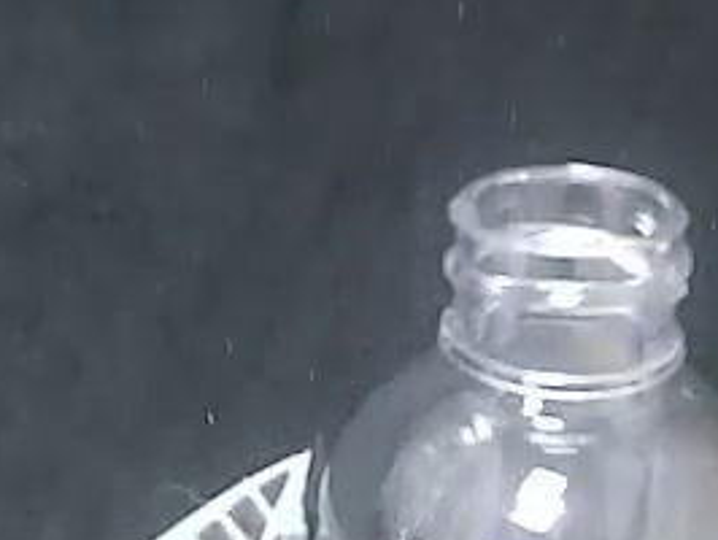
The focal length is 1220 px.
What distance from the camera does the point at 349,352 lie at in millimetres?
211

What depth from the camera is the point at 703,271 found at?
0.21 metres

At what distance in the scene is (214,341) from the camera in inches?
8.36

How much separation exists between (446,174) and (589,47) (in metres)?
0.03

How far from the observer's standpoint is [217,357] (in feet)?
0.69

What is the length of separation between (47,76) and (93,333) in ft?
0.15

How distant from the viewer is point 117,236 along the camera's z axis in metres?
0.22

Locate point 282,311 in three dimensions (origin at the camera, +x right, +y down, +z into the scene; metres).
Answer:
(-0.013, 0.007, 0.212)

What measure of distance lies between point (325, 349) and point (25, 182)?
2.32 inches

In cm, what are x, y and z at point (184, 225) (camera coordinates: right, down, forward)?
(-3.0, -0.8, 21.5)

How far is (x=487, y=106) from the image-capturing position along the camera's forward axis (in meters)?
0.21

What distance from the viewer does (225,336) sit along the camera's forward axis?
212mm

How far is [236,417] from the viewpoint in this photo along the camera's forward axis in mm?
210

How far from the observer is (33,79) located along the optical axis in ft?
0.72

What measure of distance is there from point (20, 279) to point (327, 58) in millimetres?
65

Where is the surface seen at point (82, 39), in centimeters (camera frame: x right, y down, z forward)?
(-4.8, -4.0, 22.1)
